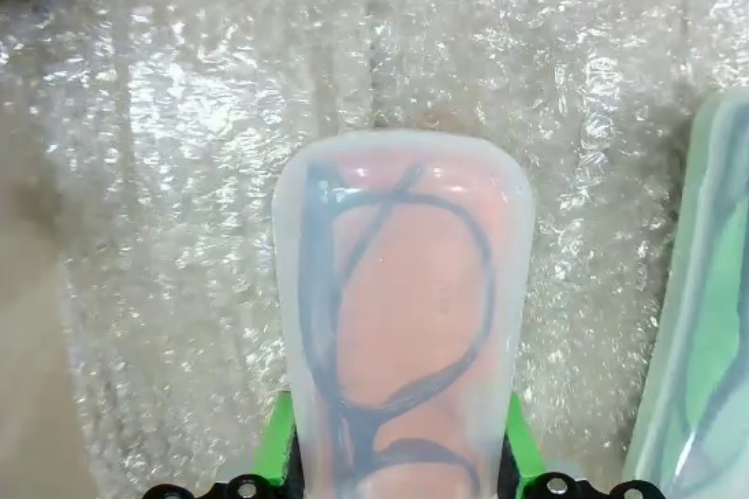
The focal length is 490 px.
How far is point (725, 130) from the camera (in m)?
0.107
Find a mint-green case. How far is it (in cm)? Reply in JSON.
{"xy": [746, 297], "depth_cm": 12.1}
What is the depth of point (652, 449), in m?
0.147
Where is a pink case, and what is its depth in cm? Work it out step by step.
Position in the image: (402, 312)
Edges: (289, 362), (514, 362)
Apparent size = 514 - 289 = 225 px
True size ≈ 5.8 cm
Depth = focal length · true size / apparent size = 490 · 5.8 / 225 = 12.6 cm
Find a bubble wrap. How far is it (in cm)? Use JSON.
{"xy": [161, 162], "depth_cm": 13.0}
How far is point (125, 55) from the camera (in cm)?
11.5
